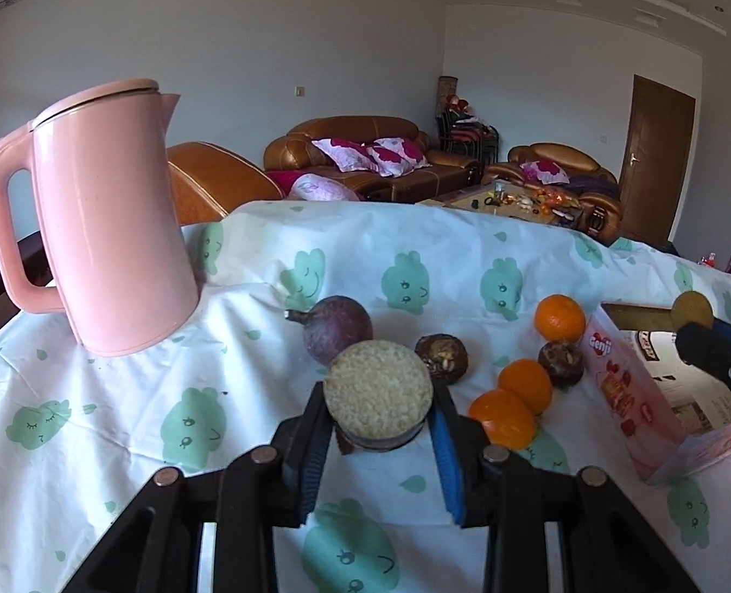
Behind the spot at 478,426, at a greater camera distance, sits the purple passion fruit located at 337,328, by 12 cm.
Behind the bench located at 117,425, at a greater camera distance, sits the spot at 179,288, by 10 cm.
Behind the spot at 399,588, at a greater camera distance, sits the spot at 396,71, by 306 cm.
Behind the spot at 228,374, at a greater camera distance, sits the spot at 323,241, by 10 cm.
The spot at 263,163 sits 242 cm from the camera.
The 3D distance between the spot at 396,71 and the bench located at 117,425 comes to 404 cm.
